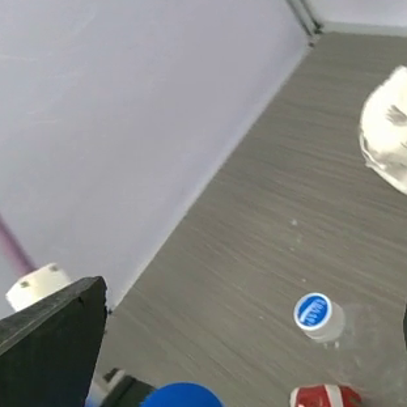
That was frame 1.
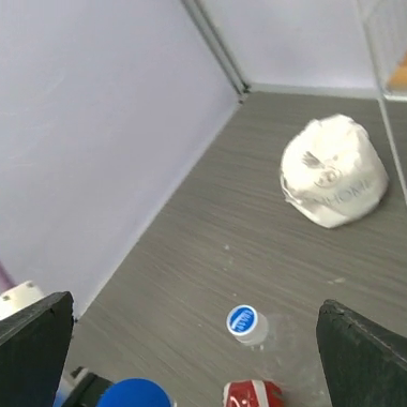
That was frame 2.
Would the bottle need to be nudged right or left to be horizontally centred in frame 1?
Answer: Left
